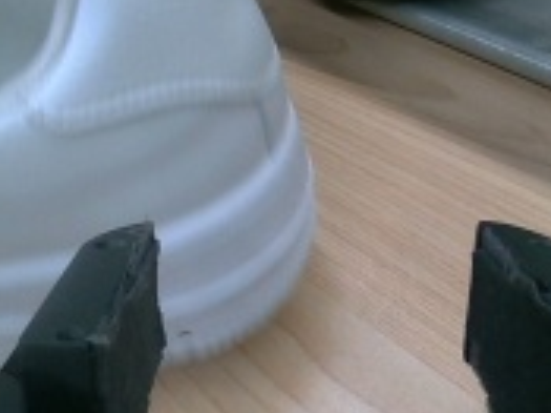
(1) how far away is point (357, 190) from the camera in this shot
Solution: 22.9 cm
(2) How far into the scene is point (149, 11), counting from the camera?
Solution: 14.7 cm
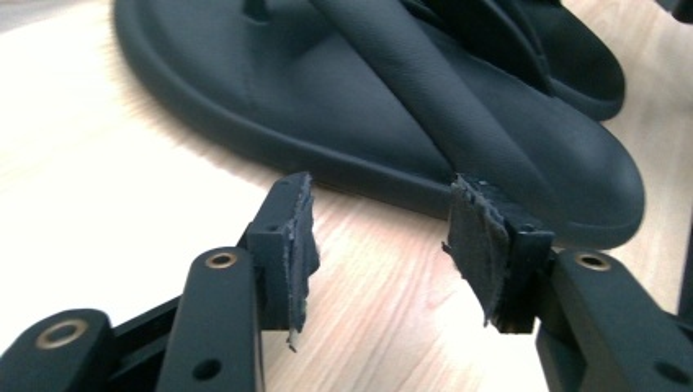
(3) how far away is point (595, 98) from the camera in this shot
Solution: 25.5 cm
(4) How far into the scene is point (138, 283), counting from the camera?
Solution: 12.4 cm
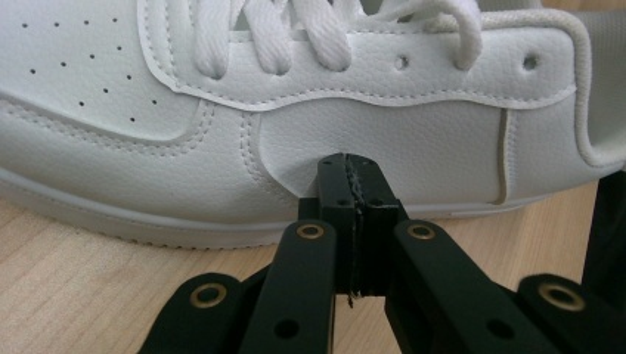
(5) how far away is point (325, 176) from the camera in this shot
Solution: 9.3 cm
(6) How far into the scene is point (71, 266), counting from the camera?
Solution: 11.4 cm
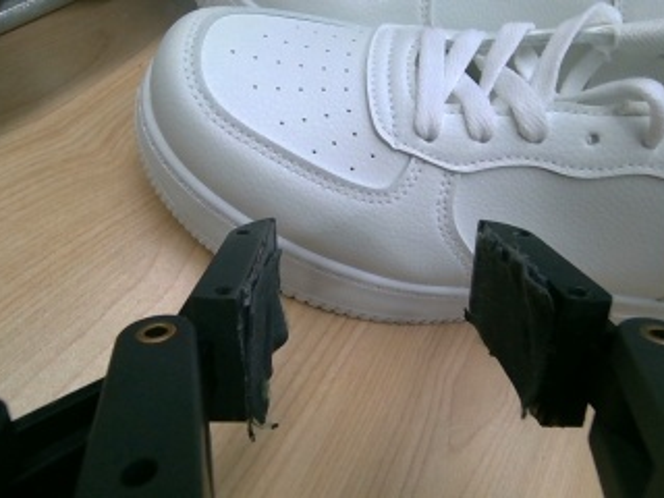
(7) how far away is point (349, 140) from the camera in this shot
Solution: 13.9 cm
(8) How far into the scene is point (46, 121), counting from the camera?
Solution: 17.6 cm
